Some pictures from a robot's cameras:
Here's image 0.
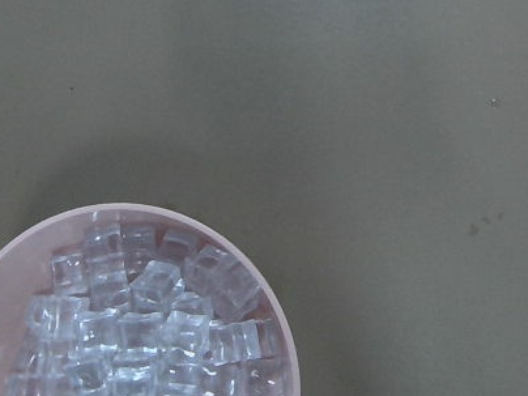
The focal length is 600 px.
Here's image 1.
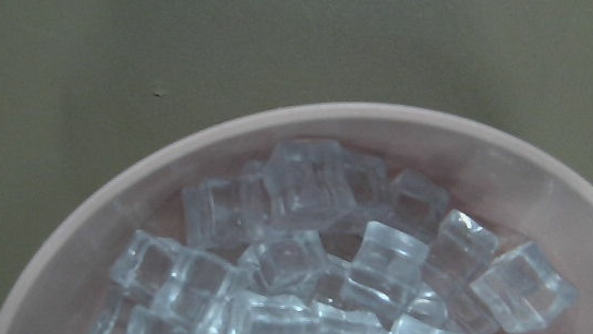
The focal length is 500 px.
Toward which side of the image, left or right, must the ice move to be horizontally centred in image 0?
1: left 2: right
2
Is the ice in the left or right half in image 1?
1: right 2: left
1
